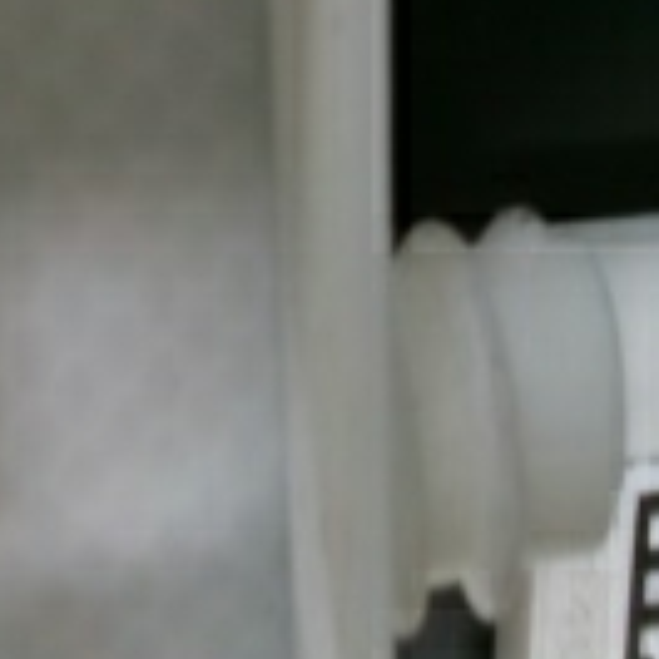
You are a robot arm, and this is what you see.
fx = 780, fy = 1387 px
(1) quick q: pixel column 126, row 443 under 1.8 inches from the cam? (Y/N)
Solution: N
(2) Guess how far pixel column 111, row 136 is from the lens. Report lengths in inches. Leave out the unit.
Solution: 3.9
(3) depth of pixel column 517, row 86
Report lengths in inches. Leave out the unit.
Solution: 4.4
